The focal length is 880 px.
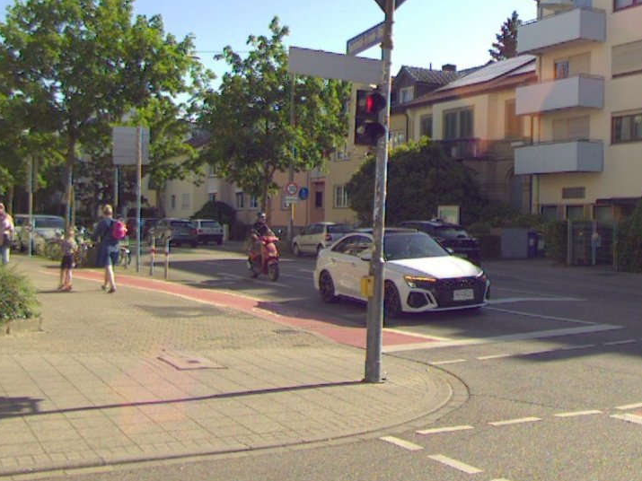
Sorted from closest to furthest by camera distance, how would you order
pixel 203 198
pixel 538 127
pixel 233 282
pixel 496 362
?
pixel 496 362 < pixel 233 282 < pixel 538 127 < pixel 203 198

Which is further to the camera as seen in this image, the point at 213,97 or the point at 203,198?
the point at 203,198

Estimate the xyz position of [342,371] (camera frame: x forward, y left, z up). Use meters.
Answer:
(9.11, -0.23, -1.29)

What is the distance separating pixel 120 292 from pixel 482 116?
3115 centimetres

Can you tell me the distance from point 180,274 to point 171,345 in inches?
474

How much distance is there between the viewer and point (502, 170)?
4385cm

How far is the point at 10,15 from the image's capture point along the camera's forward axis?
30.5 m

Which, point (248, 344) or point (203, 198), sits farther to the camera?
point (203, 198)

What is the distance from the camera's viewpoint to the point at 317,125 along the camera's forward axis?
43.6m

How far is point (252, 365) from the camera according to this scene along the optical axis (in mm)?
9372

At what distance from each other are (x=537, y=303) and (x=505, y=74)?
98.7ft

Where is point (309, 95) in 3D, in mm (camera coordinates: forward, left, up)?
(39593, 488, 6241)

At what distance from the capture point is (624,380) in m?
8.69

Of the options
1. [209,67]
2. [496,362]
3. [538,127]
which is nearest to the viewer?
[496,362]

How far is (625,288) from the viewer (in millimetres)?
19701

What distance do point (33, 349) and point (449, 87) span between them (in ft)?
131

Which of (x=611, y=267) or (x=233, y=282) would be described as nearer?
(x=233, y=282)

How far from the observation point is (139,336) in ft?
36.7

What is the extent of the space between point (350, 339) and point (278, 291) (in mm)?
6754

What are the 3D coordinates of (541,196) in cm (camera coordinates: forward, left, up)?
(4120, -1046, 198)

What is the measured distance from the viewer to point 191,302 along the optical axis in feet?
49.1

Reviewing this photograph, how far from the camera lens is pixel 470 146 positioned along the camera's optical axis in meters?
45.0

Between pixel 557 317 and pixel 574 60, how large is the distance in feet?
92.1
